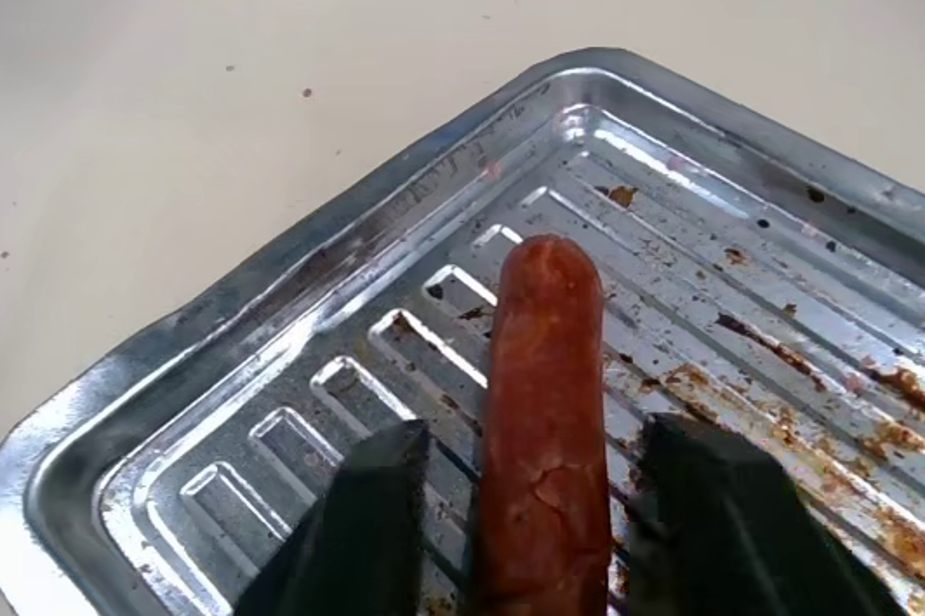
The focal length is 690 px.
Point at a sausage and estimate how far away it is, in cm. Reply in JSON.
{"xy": [541, 488], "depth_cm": 8.6}
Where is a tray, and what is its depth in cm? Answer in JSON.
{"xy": [173, 399], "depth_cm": 11.0}
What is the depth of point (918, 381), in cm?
11.3
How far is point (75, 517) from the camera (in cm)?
10.0
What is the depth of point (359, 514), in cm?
7.6
